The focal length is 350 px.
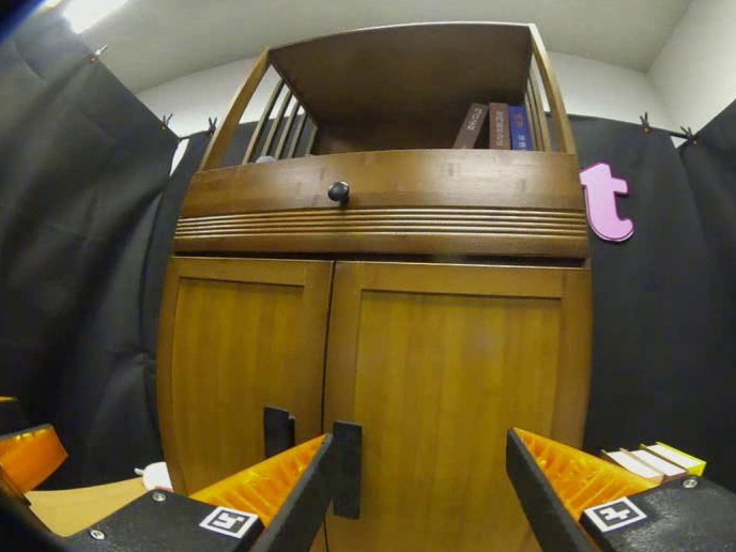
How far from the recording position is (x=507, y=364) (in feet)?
1.091

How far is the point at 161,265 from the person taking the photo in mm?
1144

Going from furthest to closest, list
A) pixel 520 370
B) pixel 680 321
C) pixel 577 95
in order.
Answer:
pixel 577 95
pixel 680 321
pixel 520 370

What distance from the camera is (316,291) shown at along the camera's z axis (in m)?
0.409

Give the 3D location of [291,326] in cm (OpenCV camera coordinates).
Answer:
(-9.5, 7.0, 41.0)

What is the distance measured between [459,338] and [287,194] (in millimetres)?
313

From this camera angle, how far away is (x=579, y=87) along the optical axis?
1.599m

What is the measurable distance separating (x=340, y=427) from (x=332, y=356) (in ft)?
0.306

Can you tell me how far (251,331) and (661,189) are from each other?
127.3cm

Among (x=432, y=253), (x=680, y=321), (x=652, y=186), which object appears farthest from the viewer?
(x=652, y=186)

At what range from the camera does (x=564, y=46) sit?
65.13 inches

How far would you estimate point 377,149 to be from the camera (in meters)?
0.925

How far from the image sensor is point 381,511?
33.2 cm

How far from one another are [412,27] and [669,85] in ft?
7.321

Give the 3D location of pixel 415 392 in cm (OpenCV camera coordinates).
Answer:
(4.9, 14.5, 35.5)

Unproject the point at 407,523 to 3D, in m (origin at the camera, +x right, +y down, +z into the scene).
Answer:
(0.033, 0.349, 0.319)

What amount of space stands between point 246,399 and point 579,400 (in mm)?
403

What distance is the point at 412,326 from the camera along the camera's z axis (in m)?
0.372

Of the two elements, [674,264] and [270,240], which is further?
[674,264]

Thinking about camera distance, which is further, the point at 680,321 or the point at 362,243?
the point at 680,321

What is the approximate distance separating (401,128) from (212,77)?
2.506 metres

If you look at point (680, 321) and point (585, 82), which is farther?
point (585, 82)

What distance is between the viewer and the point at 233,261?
1.478 ft
